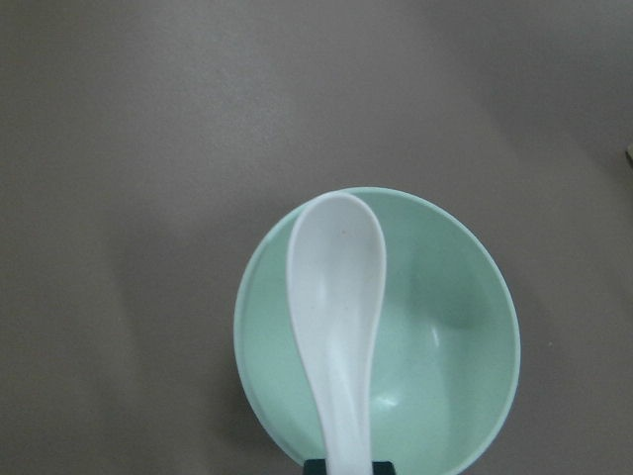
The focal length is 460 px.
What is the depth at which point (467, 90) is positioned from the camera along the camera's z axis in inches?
13.49

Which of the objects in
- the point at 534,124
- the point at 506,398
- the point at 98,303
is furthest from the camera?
the point at 534,124

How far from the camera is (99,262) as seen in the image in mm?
235

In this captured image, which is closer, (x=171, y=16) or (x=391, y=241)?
(x=391, y=241)

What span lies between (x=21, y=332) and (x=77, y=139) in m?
0.11

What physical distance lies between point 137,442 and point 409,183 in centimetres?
21.4

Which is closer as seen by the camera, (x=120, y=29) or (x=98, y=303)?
(x=98, y=303)

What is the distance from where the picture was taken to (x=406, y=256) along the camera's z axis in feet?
0.83

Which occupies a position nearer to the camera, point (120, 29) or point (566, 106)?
point (120, 29)

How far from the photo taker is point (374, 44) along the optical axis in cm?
33.3

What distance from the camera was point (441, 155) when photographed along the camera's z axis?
31.6 centimetres

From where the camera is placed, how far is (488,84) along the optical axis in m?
0.35

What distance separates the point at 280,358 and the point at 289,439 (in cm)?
4.7

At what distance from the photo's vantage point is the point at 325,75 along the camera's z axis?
31.2cm

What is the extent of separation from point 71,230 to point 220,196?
0.257 feet

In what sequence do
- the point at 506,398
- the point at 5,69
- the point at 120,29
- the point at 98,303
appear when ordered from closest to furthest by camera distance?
1. the point at 506,398
2. the point at 98,303
3. the point at 5,69
4. the point at 120,29

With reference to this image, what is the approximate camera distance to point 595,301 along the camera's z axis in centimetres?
31.1

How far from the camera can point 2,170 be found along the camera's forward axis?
0.24 metres

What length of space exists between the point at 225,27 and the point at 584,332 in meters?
0.31

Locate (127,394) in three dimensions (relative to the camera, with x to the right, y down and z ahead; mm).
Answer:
(-91, 74, 219)

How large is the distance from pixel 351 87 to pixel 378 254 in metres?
0.18

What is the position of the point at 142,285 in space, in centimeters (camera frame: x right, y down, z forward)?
(-9.0, 2.3, 23.7)

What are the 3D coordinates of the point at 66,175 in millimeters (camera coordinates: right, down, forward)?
(-133, -34, 245)
